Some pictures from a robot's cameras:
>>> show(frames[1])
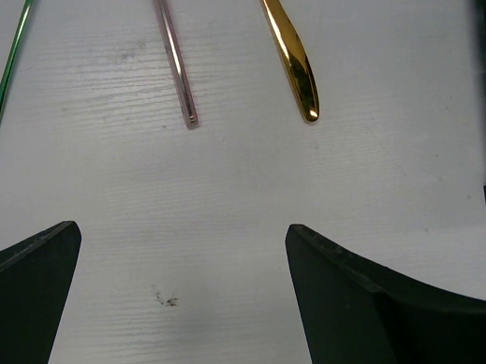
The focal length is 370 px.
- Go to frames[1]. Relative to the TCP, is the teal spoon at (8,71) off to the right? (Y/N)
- N
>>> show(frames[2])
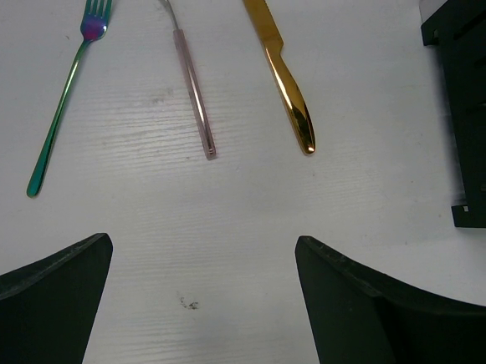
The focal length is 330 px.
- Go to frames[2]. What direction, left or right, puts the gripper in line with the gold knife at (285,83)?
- Right, that's it.
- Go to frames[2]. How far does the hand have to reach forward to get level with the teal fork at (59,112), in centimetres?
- About 16.7 centimetres, forward only.
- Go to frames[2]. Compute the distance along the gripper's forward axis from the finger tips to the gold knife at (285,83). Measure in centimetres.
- Roughly 18.7 centimetres.
